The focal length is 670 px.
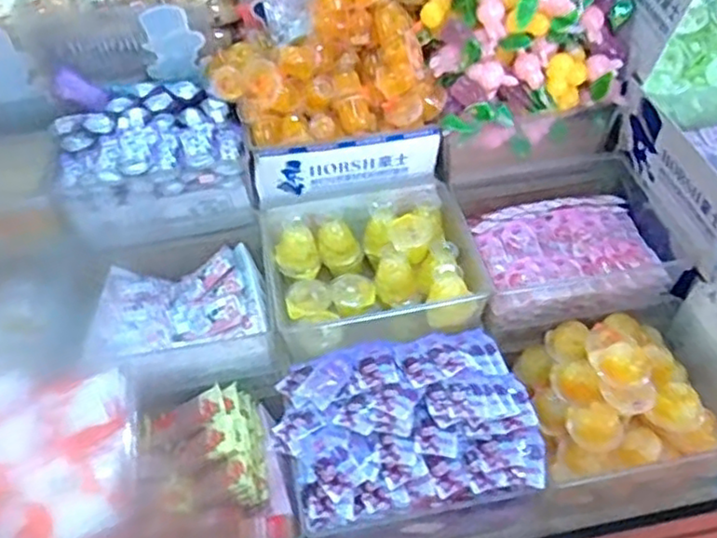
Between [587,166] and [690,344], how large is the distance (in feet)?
1.093

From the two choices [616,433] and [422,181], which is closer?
[616,433]

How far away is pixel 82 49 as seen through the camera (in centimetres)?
106.7

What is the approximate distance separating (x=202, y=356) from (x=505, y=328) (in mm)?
442

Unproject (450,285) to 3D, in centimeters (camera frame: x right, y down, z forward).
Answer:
(12.9, 2.3, 94.1)

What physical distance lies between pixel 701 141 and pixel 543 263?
34.7 cm

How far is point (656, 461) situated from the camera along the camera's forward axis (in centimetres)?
88.0

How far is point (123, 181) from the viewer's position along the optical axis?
3.209ft

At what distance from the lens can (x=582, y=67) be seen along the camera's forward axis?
3.346 ft

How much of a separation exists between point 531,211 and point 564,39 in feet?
0.876

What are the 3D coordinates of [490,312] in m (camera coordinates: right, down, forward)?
(0.195, 0.064, 0.989)

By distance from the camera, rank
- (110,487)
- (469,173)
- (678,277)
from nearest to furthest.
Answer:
1. (110,487)
2. (678,277)
3. (469,173)

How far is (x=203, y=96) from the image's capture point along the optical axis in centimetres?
106.3

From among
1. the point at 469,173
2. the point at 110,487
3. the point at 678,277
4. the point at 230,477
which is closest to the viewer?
the point at 110,487

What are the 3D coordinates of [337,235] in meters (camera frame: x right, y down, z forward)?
(-0.033, -0.052, 1.057)

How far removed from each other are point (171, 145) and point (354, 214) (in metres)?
0.297

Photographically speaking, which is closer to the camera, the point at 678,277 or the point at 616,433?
the point at 616,433

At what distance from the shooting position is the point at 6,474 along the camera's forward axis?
0.719 meters

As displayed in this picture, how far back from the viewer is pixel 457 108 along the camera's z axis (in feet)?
3.388

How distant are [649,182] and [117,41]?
2.838 ft

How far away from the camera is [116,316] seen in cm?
99.7

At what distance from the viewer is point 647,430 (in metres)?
0.880

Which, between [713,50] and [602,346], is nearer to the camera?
[602,346]
